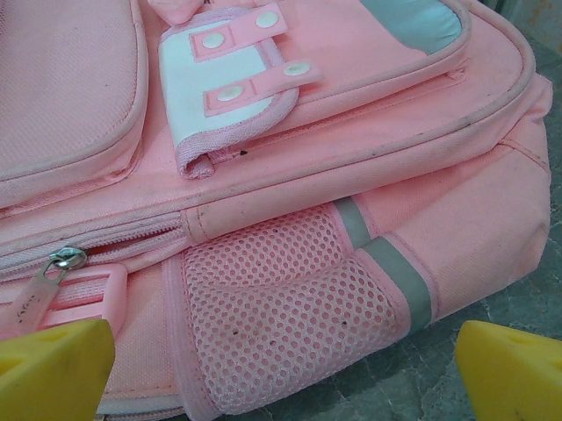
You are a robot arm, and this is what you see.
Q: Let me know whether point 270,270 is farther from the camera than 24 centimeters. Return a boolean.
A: False
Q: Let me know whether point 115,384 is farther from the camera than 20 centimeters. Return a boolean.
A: False
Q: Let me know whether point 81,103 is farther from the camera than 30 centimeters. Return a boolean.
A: False
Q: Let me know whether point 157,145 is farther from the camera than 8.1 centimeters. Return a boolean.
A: True
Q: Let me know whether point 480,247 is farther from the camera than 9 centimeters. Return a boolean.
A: True
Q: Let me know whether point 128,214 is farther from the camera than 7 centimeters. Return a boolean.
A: True
